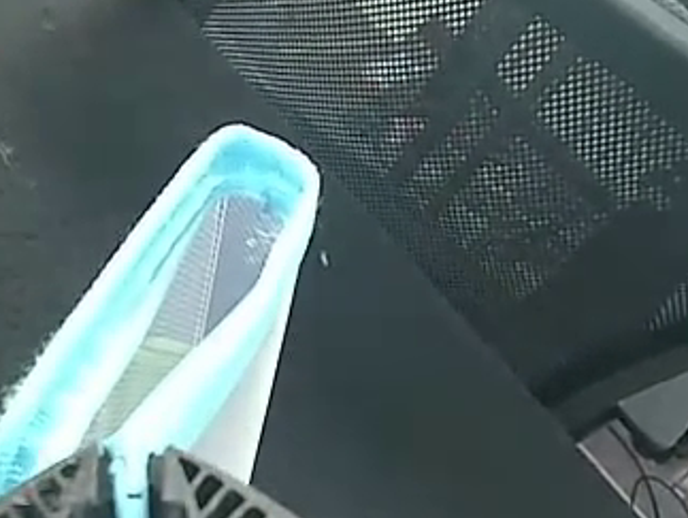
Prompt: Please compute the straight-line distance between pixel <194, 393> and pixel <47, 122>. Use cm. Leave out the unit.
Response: 34.5

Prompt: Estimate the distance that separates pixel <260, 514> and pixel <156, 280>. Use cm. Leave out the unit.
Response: 7.0

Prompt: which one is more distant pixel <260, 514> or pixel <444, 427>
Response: pixel <444, 427>

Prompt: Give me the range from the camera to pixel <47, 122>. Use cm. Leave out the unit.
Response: 47.0

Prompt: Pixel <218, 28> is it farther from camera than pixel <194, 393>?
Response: yes

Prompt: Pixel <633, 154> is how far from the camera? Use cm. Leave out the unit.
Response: 49.4

